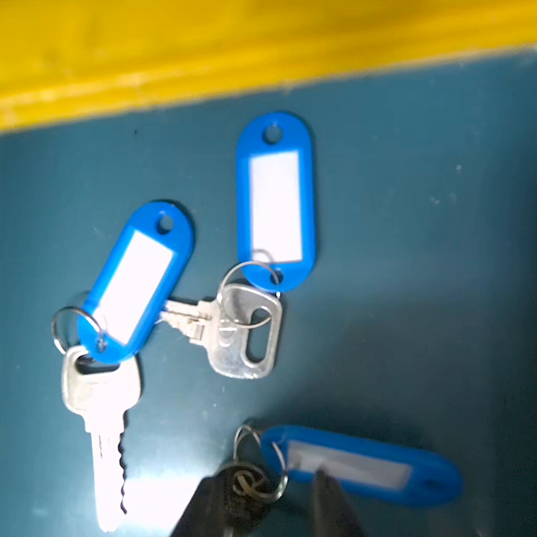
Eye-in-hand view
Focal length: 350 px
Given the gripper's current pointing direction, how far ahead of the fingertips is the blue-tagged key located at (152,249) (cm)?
It's 4.2 cm.
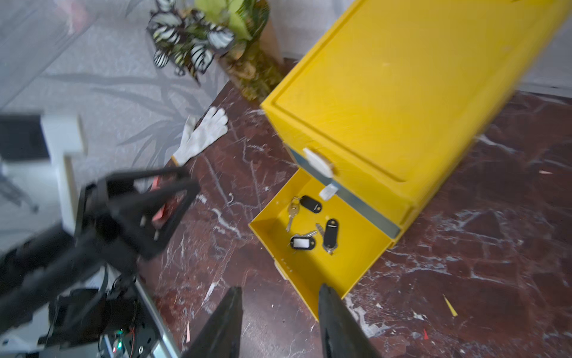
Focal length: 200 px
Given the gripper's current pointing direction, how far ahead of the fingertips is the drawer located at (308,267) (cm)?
It's 19.6 cm.
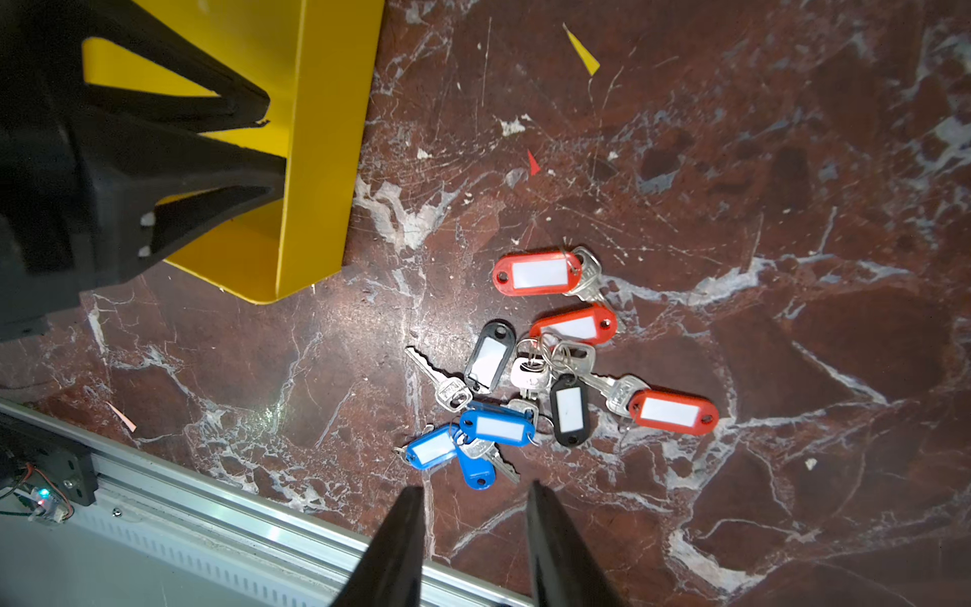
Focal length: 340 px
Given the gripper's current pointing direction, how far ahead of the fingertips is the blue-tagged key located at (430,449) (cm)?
It's 11.3 cm.
